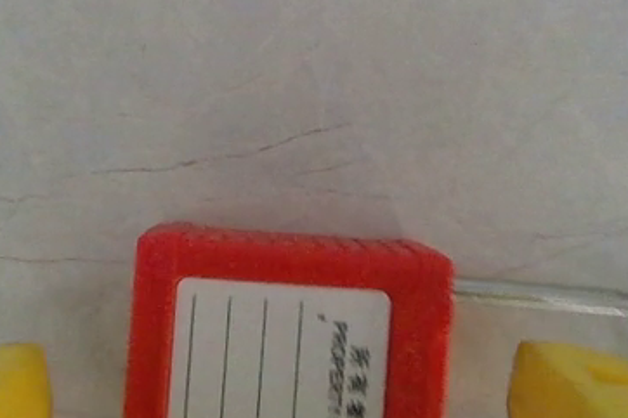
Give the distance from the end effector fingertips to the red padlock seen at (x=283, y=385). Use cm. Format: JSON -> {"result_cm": 0.3}
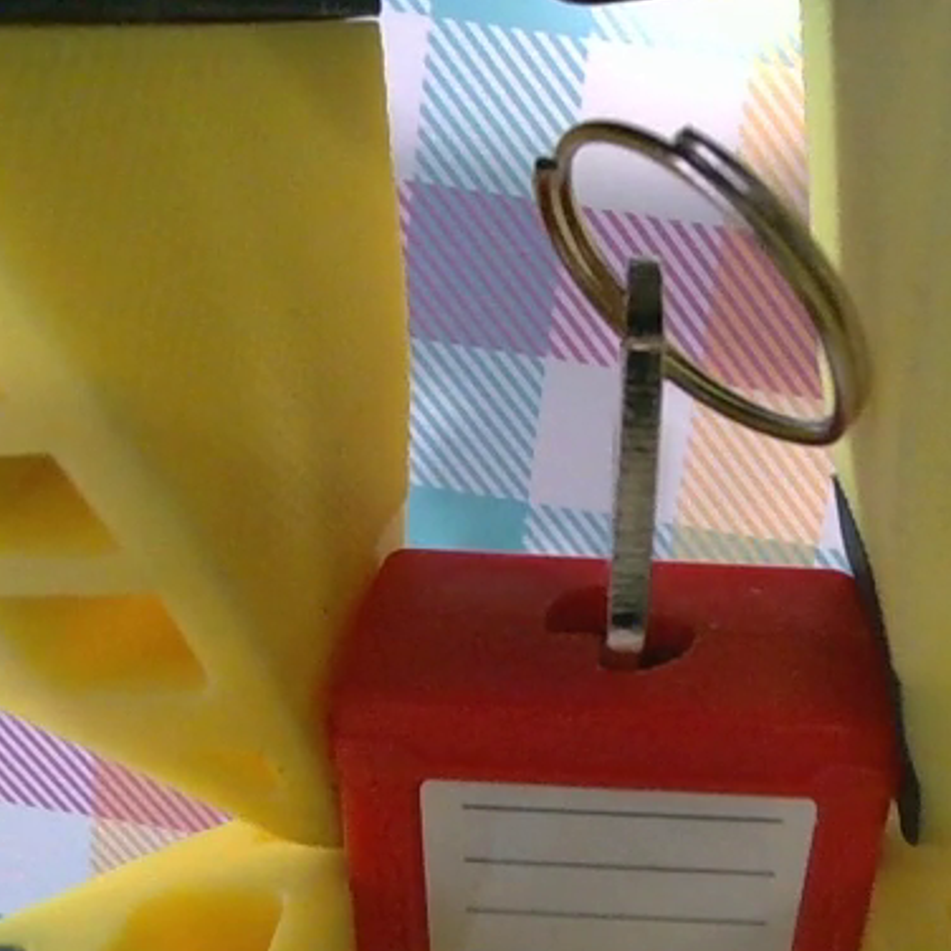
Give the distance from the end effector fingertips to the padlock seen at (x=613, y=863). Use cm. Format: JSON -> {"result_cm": 2.7}
